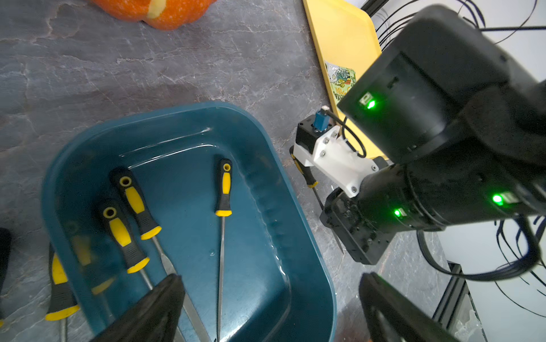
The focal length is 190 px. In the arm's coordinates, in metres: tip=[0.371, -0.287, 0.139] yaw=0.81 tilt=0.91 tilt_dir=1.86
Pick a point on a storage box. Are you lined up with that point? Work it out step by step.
Storage box: at (289, 242)
Where the gripper would land if it went straight down: (205, 257)
Gap right in the picture ≈ 0.083 m
Gap up in the picture ≈ 0.011 m
Picture right, in the arm's axes = (cos(yaw), sin(yaw)) = (cos(0.81), sin(0.81)) = (0.689, 0.724)
Picture up, in the arm's axes = (-sin(yaw), cos(yaw)) = (-0.724, 0.689)
Move = gap right * picture right + gap up * picture up = 0.083 * (0.689, 0.724) + 0.011 * (-0.724, 0.689) = (0.049, 0.068) m
Goal = tip + move = (0.371, -0.287) + (0.049, 0.068) = (0.420, -0.219) m
Distance to move = sqrt(0.049^2 + 0.068^2) = 0.084 m
Lined up (within 0.02 m)? 0.084 >= 0.02, so no
